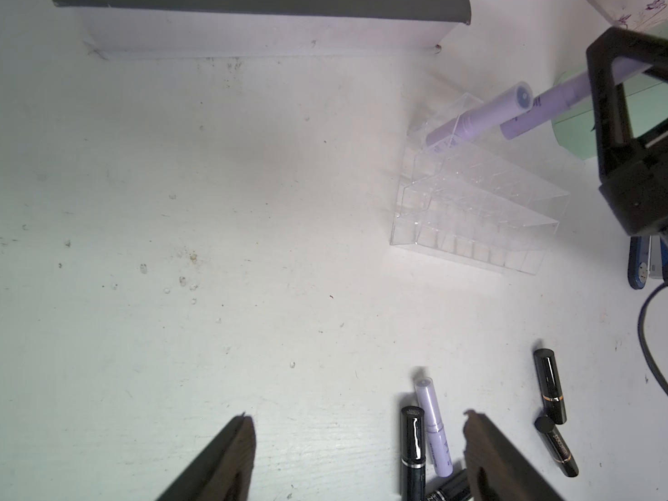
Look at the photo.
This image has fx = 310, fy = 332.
From the camera's perspective, should a hand pushing the black lipstick tube at (544, 357) sideways toward the gripper start on its right or left side?

Right

If detections are sorted by top-left-origin y in ascending order, which comes first, the lilac tube at (556, 99) or the black lipstick tube at (544, 357)?

The lilac tube

Taking image rows numbered from the top, is the row of the black lipstick tube at (544, 357) minus the row of the lilac tube at (556, 99) positive or negative?

Positive

